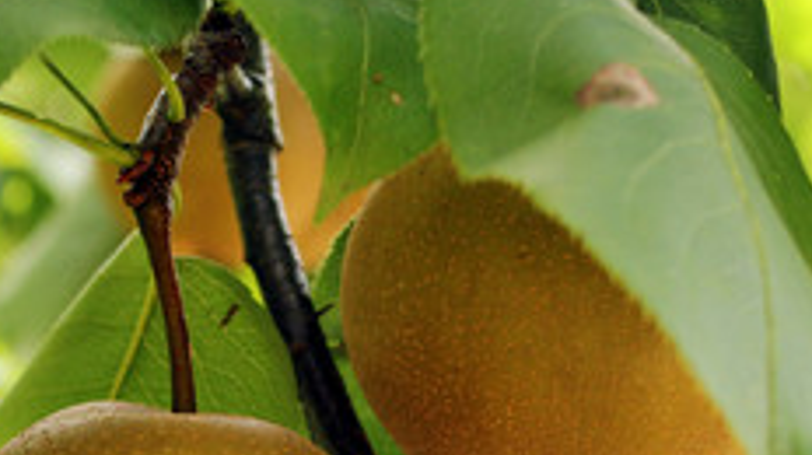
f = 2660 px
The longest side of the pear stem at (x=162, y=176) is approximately 0.063 m.
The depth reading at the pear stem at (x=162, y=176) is 0.422 m.
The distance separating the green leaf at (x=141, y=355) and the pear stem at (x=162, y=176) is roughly 0.073 m.
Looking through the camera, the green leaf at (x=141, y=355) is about 0.491 m away.
